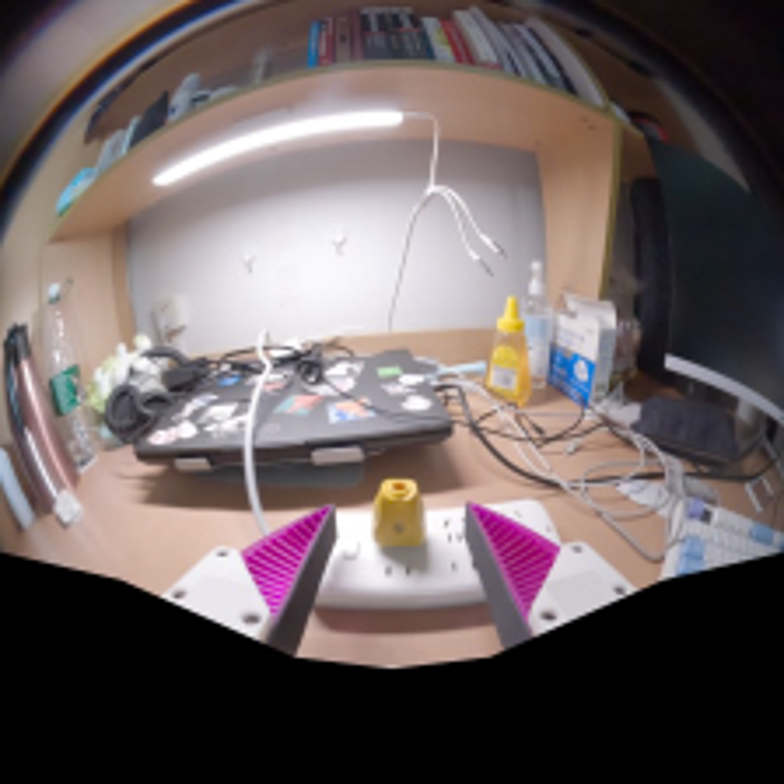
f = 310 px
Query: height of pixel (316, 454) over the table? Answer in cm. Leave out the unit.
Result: 4.6
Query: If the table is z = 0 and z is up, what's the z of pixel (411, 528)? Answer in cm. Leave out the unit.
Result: 4.9
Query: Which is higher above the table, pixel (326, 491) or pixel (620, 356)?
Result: pixel (620, 356)
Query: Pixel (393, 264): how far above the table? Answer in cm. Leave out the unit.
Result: 19.3
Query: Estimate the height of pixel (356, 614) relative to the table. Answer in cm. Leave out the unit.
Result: 0.0
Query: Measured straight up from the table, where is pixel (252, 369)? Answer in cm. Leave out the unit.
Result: 6.5
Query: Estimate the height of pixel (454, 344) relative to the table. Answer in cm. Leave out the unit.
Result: 5.0
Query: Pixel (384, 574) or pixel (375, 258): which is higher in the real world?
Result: pixel (375, 258)
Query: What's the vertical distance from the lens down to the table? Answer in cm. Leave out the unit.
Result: 19.8
